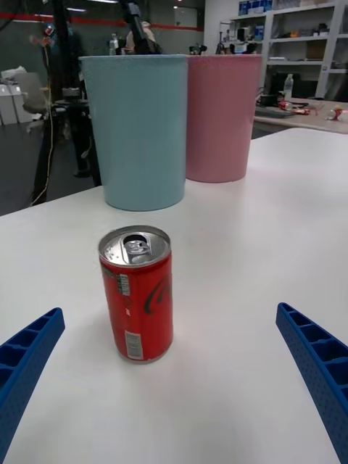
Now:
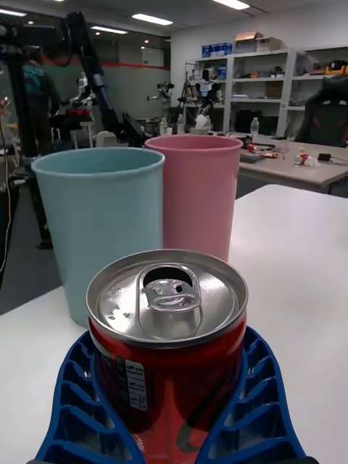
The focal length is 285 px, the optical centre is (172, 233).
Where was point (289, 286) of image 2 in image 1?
[299, 192]
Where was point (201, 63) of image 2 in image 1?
[236, 22]
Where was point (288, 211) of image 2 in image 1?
[310, 146]
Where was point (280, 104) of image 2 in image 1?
[321, 67]
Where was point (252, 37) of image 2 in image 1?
out of view
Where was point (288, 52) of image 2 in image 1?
[335, 6]
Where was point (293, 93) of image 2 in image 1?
[337, 53]
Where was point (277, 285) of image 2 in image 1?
[288, 191]
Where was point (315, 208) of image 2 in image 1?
[337, 144]
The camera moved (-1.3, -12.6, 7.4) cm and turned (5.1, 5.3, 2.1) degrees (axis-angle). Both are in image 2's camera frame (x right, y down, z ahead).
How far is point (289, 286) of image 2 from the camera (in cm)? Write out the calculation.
In image 1: (299, 192)
Lens distortion: small
With the camera's turn undone = (299, 192) rotated by (-5.1, -5.3, -2.1) degrees = (267, 215)
Shift in y = 215 - 286 = -71 px
Pixels from centre = 215 - 233 = -18 px
Depth = (focal length × move down - pixels from centre × move ahead) / shift = (285 × (-12.6) - (-18) × 7.4) / (-71) = (-3591 - (-133.2)) / (-71) = -3457.8 / (-71) = 48.7 cm
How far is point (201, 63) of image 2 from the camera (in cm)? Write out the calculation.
In image 1: (236, 22)
Lens distortion: small
With the camera's turn undone = (236, 22) rotated by (-5.1, -5.3, -2.1) degrees = (199, 60)
Shift in y = 60 - 63 = -3 px, too small to triangulate
Estimated depth ≈ 716.1 cm
